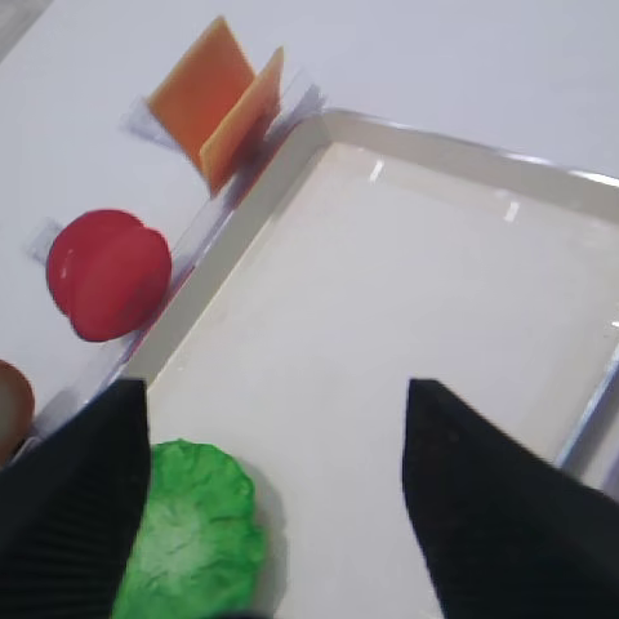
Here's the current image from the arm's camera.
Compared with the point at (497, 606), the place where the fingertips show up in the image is higher.
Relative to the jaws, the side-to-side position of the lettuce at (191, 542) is 5 cm left.
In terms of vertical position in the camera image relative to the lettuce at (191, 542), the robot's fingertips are further up.
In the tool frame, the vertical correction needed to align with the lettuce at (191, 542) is 19 cm down.
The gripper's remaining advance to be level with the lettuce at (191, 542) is 16 cm.
